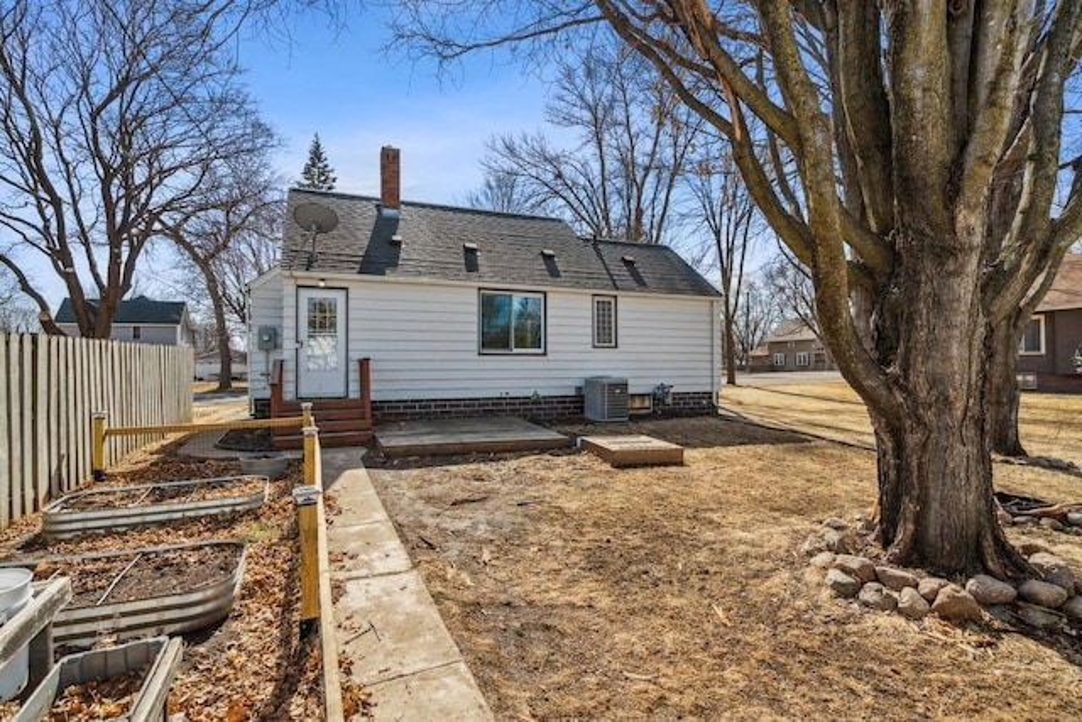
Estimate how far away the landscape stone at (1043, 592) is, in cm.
300.2
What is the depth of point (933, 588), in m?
3.023
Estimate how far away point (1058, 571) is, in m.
3.244
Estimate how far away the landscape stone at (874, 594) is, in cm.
307.6
